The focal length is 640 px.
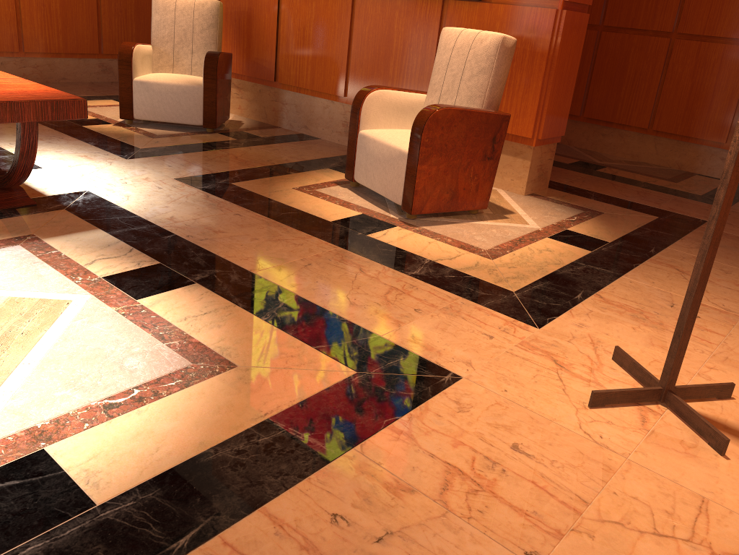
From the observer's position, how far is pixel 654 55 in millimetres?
5415

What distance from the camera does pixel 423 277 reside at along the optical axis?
2646 millimetres

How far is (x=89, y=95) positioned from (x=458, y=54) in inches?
158

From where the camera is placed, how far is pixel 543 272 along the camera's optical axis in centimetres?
283

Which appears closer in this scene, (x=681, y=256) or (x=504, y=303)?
(x=504, y=303)

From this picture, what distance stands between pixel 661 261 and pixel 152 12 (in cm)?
417

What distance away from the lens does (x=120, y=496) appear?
1344 millimetres

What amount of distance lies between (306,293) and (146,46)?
11.5 feet

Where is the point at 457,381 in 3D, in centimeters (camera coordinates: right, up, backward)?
(26, -39, -191)

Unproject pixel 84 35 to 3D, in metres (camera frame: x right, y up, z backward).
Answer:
(-2.93, 2.22, -6.58)

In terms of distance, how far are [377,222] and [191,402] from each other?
1.75 meters

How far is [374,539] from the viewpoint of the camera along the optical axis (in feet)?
4.28

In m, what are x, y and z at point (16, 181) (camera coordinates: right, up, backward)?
(-1.60, 0.32, -2.89)

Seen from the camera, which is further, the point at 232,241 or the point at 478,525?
the point at 232,241

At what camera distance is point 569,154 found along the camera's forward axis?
5.67 meters

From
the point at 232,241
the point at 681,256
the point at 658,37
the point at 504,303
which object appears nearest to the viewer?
the point at 504,303

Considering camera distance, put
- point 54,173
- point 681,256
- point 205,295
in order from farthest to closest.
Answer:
1. point 54,173
2. point 681,256
3. point 205,295

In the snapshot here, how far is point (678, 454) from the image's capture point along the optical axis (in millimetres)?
1680

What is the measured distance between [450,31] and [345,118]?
58.3 inches

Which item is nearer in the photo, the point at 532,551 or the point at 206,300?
the point at 532,551

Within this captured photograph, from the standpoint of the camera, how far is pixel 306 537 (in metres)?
1.29

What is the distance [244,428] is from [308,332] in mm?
539

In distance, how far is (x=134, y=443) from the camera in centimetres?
150
